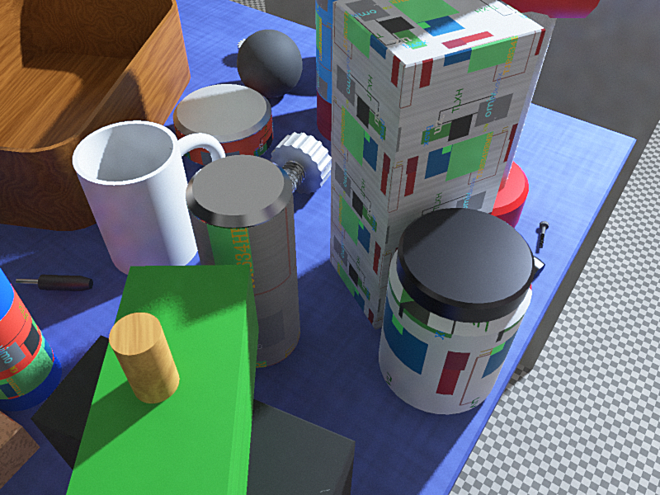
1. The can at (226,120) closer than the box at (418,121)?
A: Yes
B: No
B
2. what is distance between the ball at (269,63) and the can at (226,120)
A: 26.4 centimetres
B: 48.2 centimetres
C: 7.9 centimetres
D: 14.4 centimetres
C
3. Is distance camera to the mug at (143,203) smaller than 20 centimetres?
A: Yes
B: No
B
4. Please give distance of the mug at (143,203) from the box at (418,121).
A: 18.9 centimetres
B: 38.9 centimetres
A
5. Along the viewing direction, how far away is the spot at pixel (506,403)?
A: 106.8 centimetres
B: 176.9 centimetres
A
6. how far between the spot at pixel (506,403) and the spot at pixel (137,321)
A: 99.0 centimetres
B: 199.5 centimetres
A
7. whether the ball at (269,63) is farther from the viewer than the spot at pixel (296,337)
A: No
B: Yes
B
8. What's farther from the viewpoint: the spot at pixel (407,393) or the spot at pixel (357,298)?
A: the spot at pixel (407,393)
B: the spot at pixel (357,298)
B
